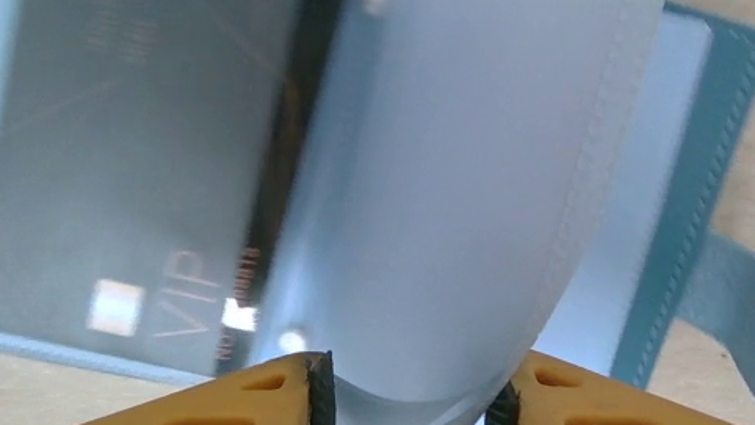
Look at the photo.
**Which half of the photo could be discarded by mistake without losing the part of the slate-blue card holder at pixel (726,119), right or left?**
left

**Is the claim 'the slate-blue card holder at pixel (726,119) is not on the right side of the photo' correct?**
no

